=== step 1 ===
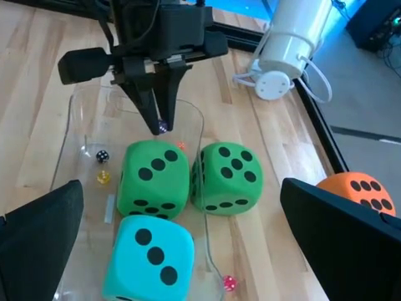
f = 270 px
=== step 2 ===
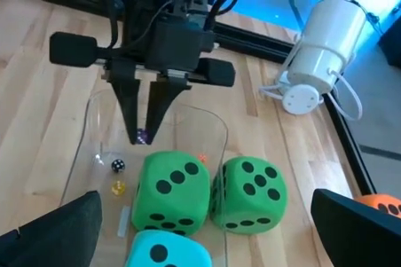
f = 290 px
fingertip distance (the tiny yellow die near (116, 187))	0.30m
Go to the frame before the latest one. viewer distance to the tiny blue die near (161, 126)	0.32m
